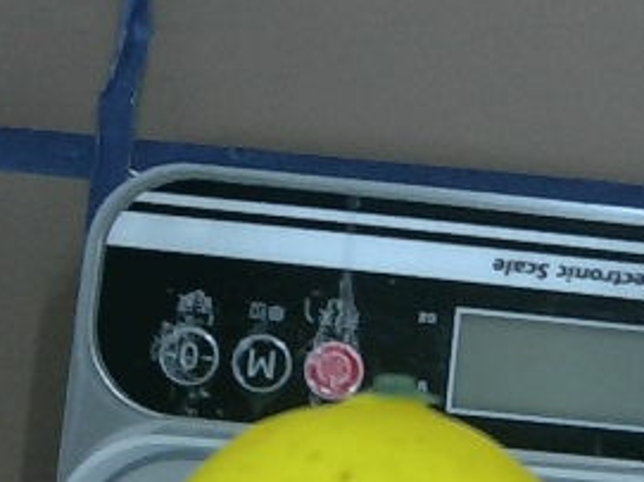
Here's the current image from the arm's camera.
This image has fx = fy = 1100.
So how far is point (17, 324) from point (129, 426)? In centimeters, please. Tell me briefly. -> Point (17, 324) and point (129, 426) sit about 4.1cm from each other.
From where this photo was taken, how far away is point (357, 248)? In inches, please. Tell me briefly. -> Point (357, 248) has a depth from the camera of 8.6in.
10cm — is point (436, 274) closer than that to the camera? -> No
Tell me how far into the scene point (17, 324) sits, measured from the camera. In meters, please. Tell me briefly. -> Point (17, 324) is at a depth of 0.238m.
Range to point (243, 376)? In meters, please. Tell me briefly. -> Point (243, 376) sits 0.216m from the camera.
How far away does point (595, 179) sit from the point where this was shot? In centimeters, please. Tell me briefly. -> From the viewpoint of this photo, point (595, 179) is 24.5cm away.
